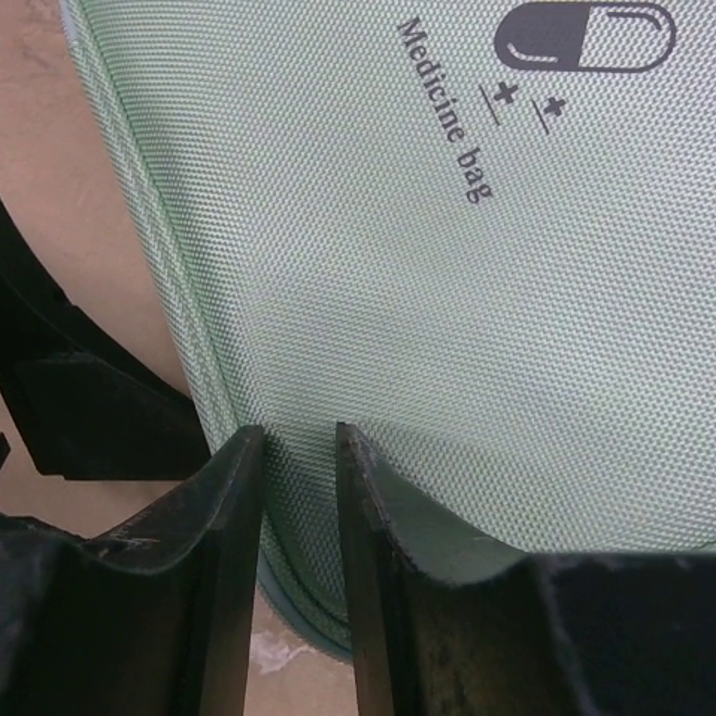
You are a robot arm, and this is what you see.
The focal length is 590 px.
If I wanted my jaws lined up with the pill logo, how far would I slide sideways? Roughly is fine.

8 centimeters to the right.

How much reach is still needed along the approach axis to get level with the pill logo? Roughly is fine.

7 centimeters.

